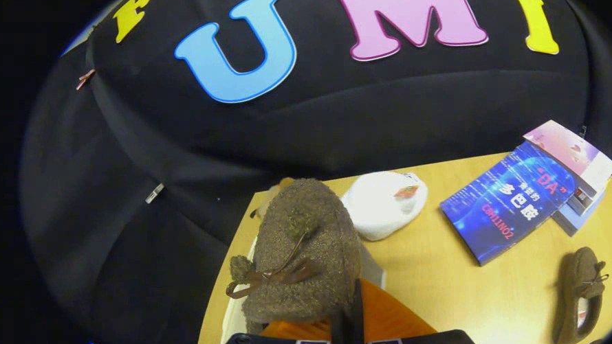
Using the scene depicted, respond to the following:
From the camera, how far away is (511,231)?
9.95 inches

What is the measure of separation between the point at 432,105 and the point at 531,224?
41.9 cm

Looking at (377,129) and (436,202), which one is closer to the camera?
(436,202)

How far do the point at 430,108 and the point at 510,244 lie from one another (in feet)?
1.422

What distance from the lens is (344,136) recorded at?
2.086 feet

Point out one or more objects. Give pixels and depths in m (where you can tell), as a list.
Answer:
- storage box [233, 322]
- blue book [513, 209]: 0.273 m
- fuzzy brown shoe [306, 242]
- wooden table [454, 292]: 0.276 m

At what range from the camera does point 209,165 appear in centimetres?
85.5

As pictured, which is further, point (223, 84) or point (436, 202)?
point (223, 84)

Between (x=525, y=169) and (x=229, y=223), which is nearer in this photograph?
(x=525, y=169)

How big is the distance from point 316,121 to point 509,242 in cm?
56.9

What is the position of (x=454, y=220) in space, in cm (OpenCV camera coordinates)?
(28.1, 10.3, 35.5)

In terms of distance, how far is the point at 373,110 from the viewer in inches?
22.00

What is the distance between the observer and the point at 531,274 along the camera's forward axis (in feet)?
0.659

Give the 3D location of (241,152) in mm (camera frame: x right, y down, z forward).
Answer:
(-227, -82, 767)

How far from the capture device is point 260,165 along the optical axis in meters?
0.795

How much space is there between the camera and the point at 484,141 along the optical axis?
525 mm

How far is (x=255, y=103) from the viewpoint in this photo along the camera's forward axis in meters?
0.616

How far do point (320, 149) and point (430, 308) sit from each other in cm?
56.4
